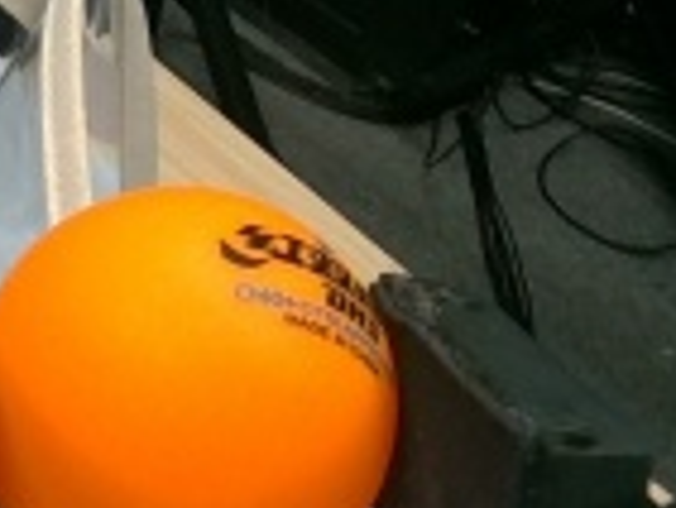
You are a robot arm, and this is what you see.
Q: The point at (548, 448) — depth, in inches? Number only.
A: 2.9
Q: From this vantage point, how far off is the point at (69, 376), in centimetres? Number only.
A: 8.1
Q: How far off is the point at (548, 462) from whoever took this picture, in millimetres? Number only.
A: 75
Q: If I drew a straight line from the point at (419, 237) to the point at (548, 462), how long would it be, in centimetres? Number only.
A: 148.4
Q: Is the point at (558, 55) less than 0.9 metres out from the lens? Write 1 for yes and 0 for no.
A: 0
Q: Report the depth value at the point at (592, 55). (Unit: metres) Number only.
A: 2.020
